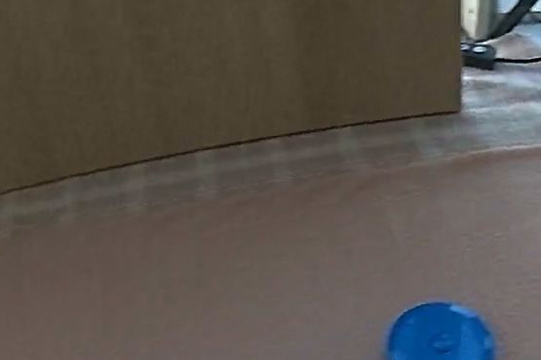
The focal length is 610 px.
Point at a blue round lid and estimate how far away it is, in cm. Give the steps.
Pixel: (440, 347)
Endpoints: (386, 352), (494, 352)
Span in the image = 494 - 386 = 108 px
Actual span: about 4.8 cm
Distance from the camera = focal length * actual span / span in the image = 610 * 4.8 / 108 = 27.1 cm
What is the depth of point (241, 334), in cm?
29.0
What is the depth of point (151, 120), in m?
0.366
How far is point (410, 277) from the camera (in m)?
0.311
